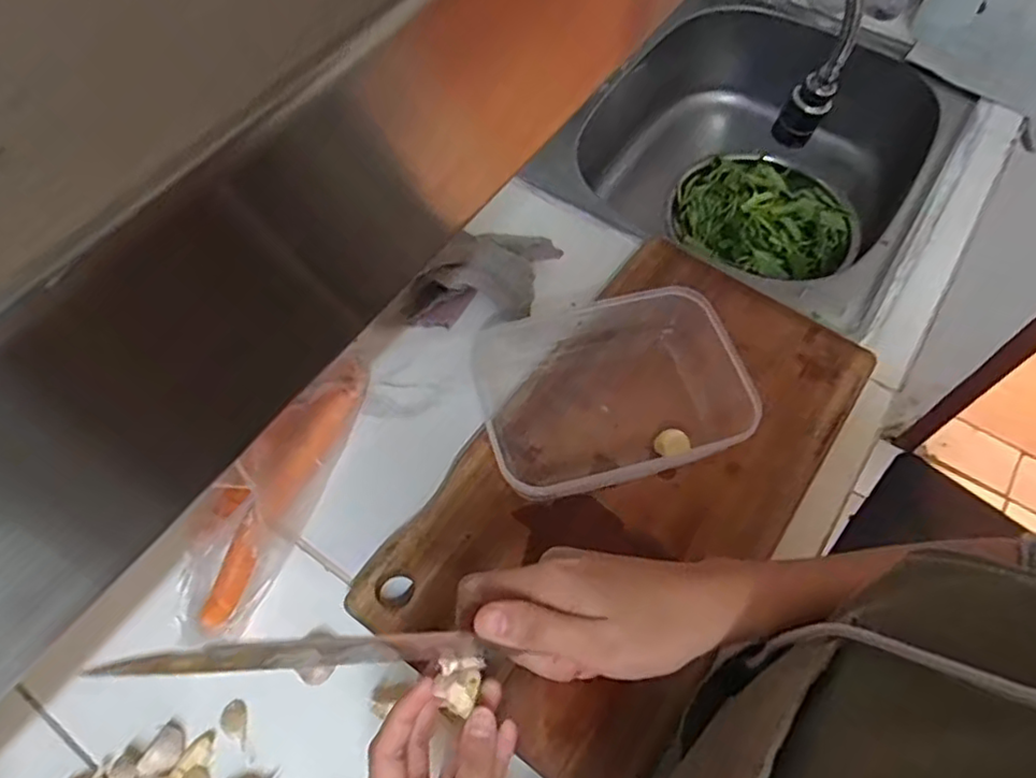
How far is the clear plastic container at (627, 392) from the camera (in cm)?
51.4
